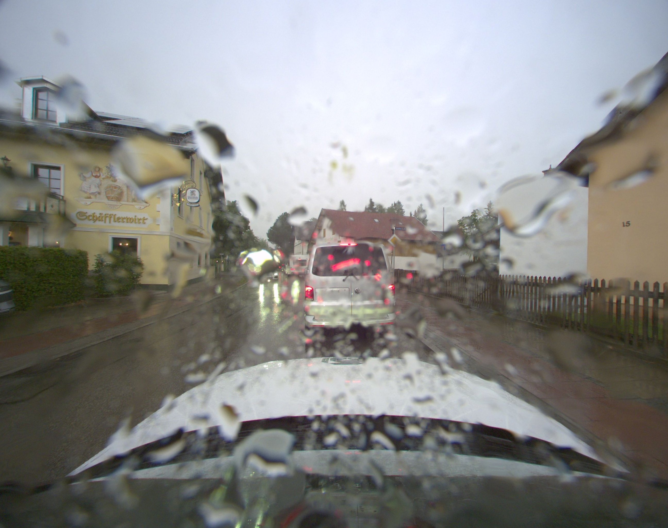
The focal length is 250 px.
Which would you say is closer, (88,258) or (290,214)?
(88,258)

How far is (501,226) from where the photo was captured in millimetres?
19273

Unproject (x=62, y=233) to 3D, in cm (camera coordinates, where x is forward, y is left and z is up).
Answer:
(1094, 1209, 126)

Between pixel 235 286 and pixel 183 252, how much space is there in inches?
142

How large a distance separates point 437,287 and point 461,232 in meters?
18.9

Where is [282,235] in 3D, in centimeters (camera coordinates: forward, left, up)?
(7398, 1665, 780)

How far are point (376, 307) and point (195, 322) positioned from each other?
16.5ft

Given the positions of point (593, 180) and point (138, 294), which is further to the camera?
point (138, 294)

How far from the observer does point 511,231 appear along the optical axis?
61.6 ft

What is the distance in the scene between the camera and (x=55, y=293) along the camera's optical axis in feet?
27.2

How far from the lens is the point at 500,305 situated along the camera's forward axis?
643 centimetres

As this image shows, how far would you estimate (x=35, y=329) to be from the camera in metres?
5.83

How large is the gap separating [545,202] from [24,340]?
24.3 m

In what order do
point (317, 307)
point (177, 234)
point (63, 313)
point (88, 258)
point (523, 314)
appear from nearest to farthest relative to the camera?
point (317, 307) → point (523, 314) → point (63, 313) → point (88, 258) → point (177, 234)

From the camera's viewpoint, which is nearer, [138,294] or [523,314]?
[523,314]

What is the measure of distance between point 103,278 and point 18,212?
3.98 meters

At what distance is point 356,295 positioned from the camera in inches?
189

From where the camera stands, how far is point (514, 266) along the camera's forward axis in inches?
731

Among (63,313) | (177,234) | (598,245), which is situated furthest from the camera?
(177,234)

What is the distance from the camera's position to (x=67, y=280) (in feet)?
28.3

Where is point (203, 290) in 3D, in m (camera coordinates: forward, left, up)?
(13.84, 7.49, -1.52)

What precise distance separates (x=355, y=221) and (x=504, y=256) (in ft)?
64.6

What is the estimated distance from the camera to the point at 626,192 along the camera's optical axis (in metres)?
6.14
